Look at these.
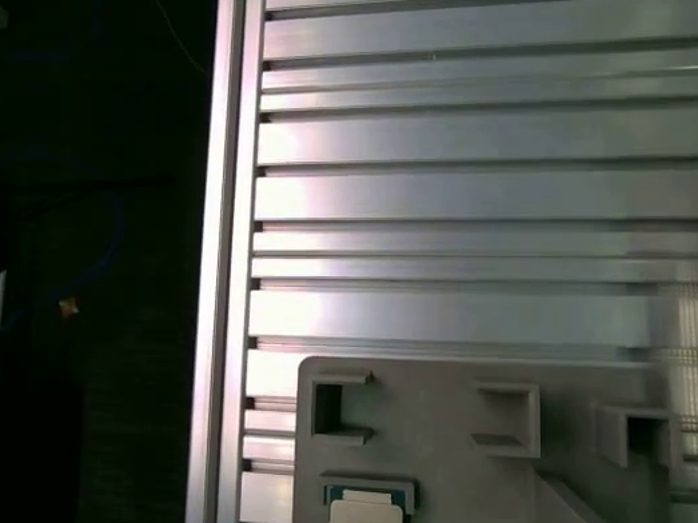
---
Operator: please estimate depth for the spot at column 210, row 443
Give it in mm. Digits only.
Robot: 334
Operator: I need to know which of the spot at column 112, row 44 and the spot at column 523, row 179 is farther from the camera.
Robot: spot at column 112, row 44
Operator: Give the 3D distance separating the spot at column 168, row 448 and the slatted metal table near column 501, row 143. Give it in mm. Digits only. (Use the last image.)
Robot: 1144
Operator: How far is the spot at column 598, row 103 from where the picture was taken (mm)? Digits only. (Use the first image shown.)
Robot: 347
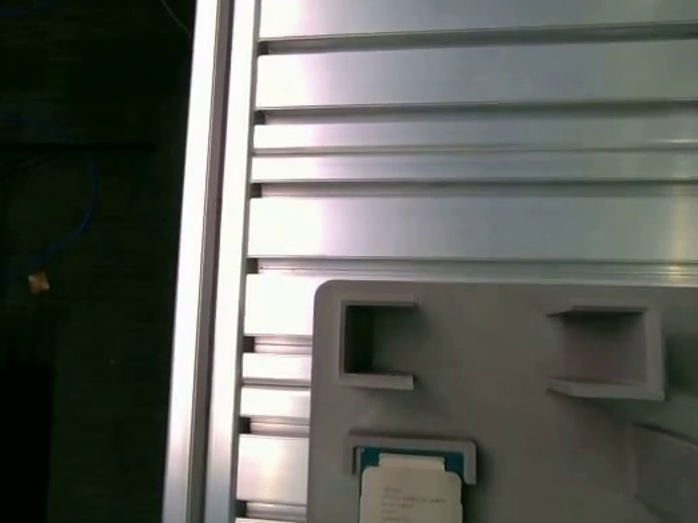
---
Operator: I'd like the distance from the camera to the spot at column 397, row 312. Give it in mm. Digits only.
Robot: 253
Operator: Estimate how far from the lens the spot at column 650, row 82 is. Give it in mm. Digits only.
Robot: 267
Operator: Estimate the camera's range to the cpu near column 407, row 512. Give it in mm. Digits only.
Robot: 239
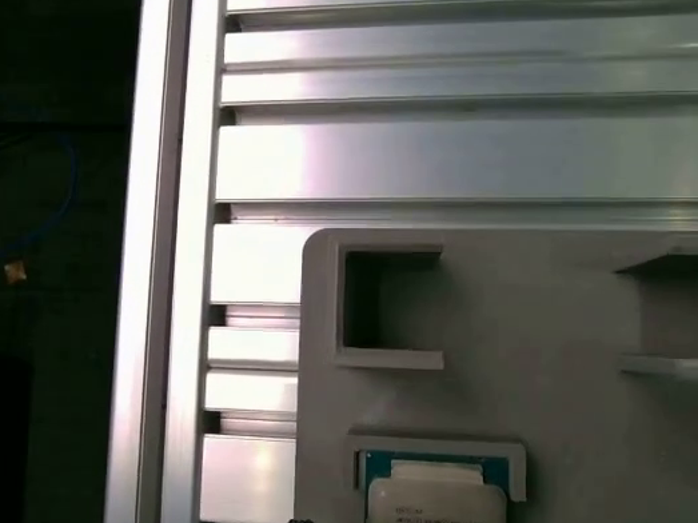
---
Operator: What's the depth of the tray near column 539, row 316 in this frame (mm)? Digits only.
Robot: 184
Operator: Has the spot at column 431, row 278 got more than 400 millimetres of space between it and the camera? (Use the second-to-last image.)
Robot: no
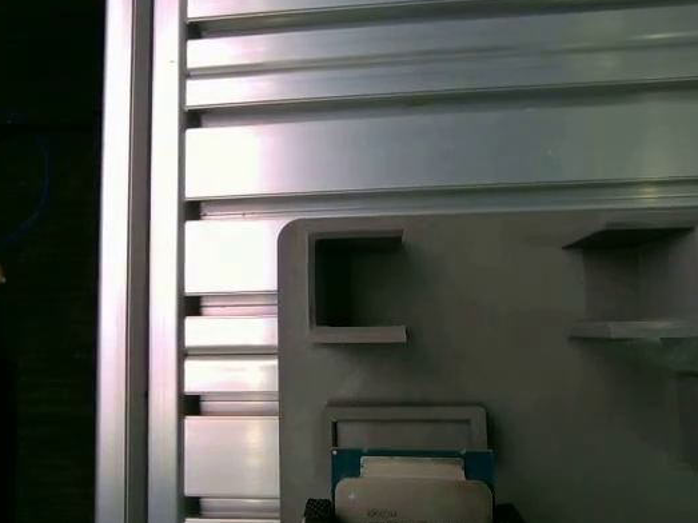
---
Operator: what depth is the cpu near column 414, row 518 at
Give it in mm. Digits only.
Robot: 140
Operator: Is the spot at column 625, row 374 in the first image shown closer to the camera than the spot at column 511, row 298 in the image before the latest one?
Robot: no
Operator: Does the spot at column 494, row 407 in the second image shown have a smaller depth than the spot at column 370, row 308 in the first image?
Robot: yes
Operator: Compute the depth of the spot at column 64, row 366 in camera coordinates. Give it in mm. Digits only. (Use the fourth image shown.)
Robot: 1102
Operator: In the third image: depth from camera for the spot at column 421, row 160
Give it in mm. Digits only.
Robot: 206
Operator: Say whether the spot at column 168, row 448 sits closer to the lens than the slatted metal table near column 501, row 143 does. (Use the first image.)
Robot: no
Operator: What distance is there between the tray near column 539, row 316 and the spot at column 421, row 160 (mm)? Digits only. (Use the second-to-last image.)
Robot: 72
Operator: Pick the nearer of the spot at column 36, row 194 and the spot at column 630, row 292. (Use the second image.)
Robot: spot at column 630, row 292
